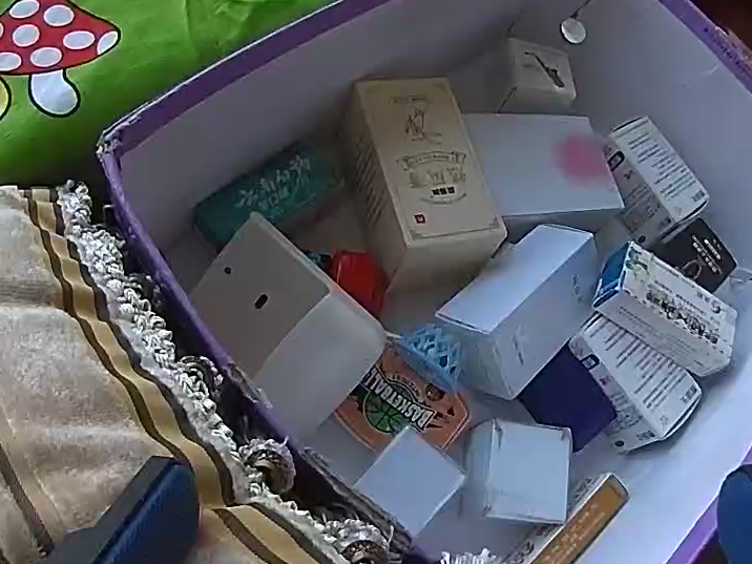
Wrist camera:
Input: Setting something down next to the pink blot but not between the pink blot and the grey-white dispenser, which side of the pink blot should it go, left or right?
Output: Right
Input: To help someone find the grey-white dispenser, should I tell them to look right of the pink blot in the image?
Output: No
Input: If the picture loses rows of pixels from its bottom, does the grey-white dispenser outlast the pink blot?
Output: No
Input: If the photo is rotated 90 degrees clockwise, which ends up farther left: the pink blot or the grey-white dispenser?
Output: The grey-white dispenser
